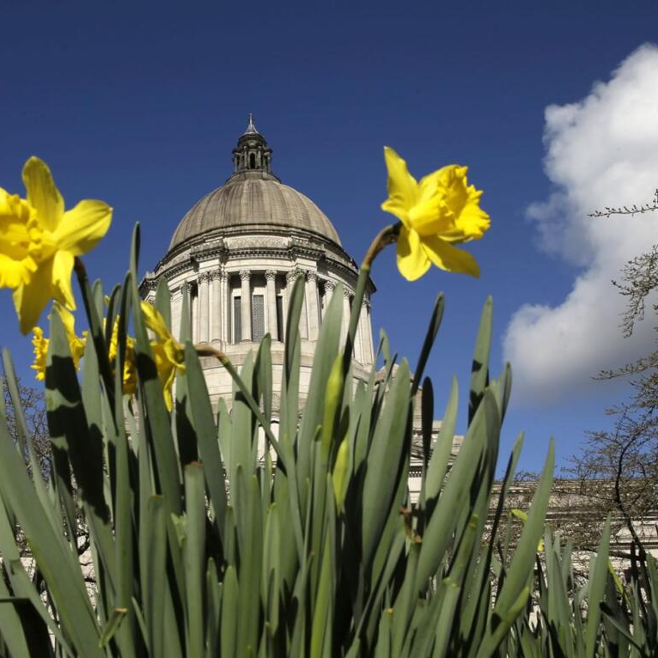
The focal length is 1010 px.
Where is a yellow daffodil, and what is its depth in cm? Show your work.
Pixel: (30, 242)
Endpoints: (3, 286), (59, 194)
Span in the image = sqrt((59 - 3)^2 + (286 - 194)^2) = 108 px
Actual span: about 5.9 cm
Distance = focal length * actual span / span in the image = 1010 * 5.9 / 108 = 55.2 cm
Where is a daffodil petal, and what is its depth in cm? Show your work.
Pixel: (399, 186)
Endpoints: (391, 149), (404, 220)
Span in the image = sqrt((404 - 391)^2 + (220 - 149)^2) = 72 px
Actual span: about 4.0 cm
Distance = focal length * actual span / span in the image = 1010 * 4.0 / 72 = 56.1 cm
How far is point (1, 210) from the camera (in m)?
0.55
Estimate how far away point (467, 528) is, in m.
0.56
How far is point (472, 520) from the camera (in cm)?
56.3
